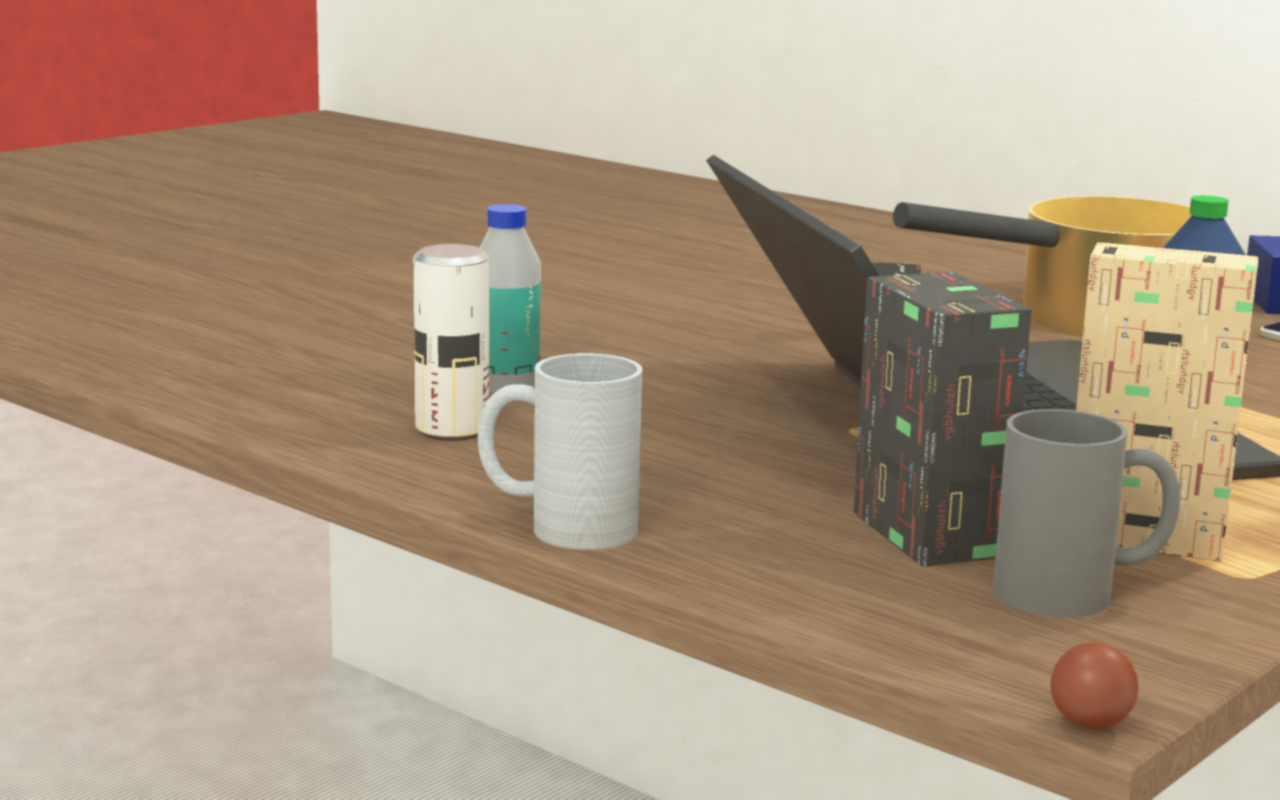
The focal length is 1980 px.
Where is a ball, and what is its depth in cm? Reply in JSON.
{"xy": [1094, 686], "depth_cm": 97.8}
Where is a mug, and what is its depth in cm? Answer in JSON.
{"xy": [1069, 511], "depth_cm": 111.8}
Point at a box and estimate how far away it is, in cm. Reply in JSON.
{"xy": [1170, 380], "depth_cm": 120.4}
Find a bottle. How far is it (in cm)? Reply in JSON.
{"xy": [512, 298], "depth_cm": 150.9}
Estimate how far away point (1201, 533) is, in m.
1.224
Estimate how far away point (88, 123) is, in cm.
565.0
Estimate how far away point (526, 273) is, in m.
1.509
